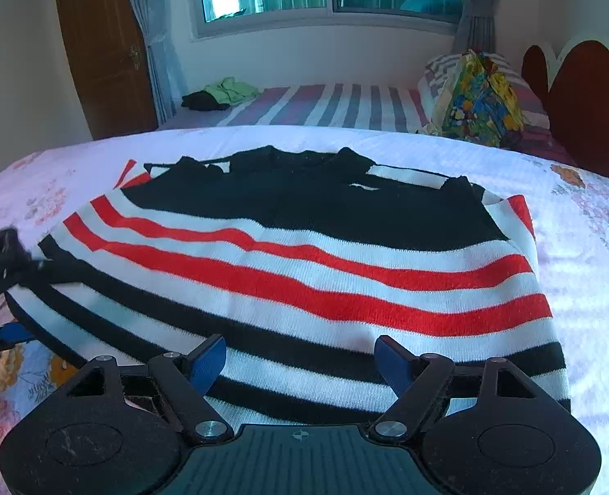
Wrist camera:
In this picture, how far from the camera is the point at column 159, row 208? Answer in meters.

About 0.256 m.

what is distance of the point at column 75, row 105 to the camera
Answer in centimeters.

I'd say 173.3 cm.

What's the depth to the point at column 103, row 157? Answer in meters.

About 0.444 m.

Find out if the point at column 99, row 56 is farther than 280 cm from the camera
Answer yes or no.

No

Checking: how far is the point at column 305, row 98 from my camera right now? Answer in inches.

53.8 in.

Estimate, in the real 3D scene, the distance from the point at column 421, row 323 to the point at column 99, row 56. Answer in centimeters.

roughly 247.9 cm

